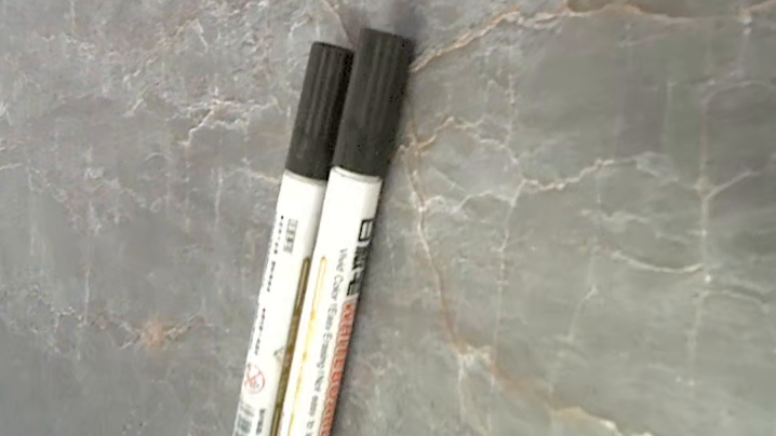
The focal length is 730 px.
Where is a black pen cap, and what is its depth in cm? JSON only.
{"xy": [316, 120], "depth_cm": 19.7}
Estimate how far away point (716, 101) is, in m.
0.134
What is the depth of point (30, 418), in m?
0.364
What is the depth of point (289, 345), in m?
0.209
